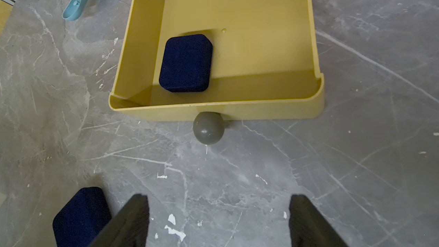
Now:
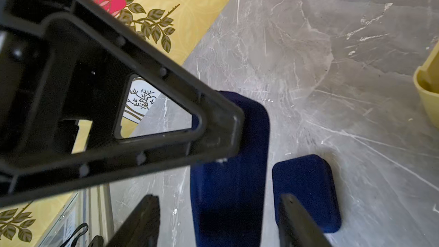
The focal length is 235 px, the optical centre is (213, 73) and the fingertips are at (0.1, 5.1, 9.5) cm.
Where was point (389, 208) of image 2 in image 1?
[138, 193]
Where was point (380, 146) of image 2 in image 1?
[128, 151]
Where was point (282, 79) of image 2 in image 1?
[55, 131]
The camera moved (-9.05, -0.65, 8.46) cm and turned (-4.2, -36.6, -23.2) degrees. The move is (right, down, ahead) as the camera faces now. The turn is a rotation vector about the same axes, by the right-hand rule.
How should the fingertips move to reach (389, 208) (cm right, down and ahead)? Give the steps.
Same point in image 1: (138, 193)
Lens distortion: small
Corrected for the turn = (138, 193) rotated by (4.2, 36.6, 23.2) degrees = (253, 160)
Shift in x = 253 − 389 = -136 px
Pixels from centre = 253 − 213 = 40 px
Depth = (focal length × move right − pixels from centre × move ahead) ÷ shift = (235 × (-9.05) − 40 × 8.46) ÷ (-136) = (-2126.75 − 338.4) ÷ (-136) = -2465.15 ÷ (-136) = 18.1 cm
Right of the camera ≈ 13.5 cm
Down from the camera ≈ 9.7 cm
From the fingertips = (right, down, depth) − fingertips = (13.5, 9.7, 18.1) − (0.1, 5.1, 9.5) = (13.4, 4.6, 8.6) cm
Would closing now pinch that exact spot? no
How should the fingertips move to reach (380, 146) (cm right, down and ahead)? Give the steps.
Same point in image 1: (128, 151)
Lens distortion: small
Corrected for the turn = (128, 151) rotated by (4.2, 36.6, 23.2) degrees = (260, 122)
Shift in x = 260 − 380 = -120 px
Pixels from centre = 260 − 213 = 47 px
Depth = (focal length × move right − pixels from centre × move ahead) ÷ shift = (235 × (-9.05) − 47 × 8.46) ÷ (-120) = (-2126.75 − 397.62) ÷ (-120) = -2524.37 ÷ (-120) = 21.0 cm
Right of the camera ≈ 14.9 cm
Down from the camera ≈ 6.1 cm
From the fingertips = (right, down, depth) − fingertips = (14.9, 6.1, 21.0) − (0.1, 5.1, 9.5) = (14.8, 1.0, 11.5) cm
Would closing now pinch that exact spot? no
